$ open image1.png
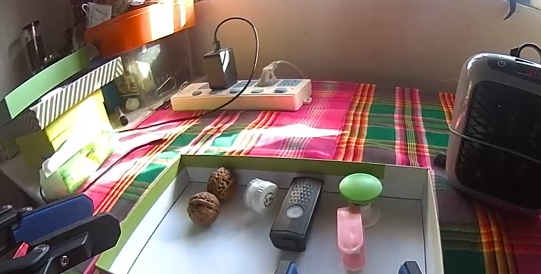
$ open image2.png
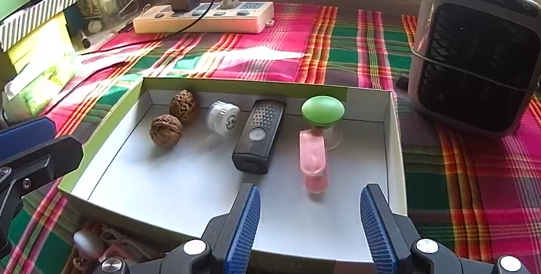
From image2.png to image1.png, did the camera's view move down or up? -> Up.
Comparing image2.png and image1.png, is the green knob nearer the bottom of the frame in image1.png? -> Yes.
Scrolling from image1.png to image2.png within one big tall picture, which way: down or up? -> Down.
